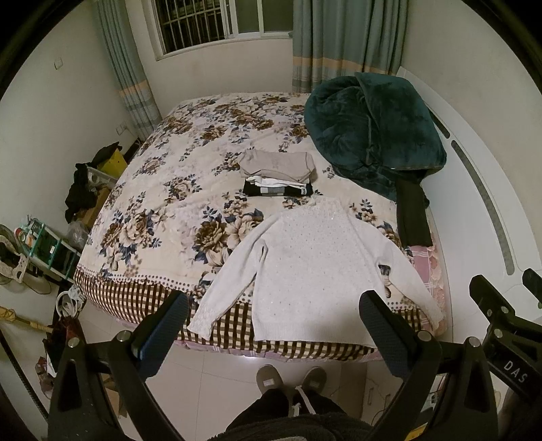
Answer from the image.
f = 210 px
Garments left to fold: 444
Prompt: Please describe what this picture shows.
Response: The picture shows a bedroom viewed through a wide-angle lens, with a long-sleeved garment spread out on a bed with a floral cover, other folded fabrics nearby, and black gripper parts in the foreground.

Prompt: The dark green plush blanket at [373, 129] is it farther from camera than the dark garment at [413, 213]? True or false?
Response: true

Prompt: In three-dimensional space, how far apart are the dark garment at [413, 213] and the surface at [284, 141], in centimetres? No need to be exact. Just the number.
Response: 75

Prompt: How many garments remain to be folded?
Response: 444 garments

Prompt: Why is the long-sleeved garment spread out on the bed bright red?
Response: The long-sleeved garment spread out on the bed is white, not bright red.

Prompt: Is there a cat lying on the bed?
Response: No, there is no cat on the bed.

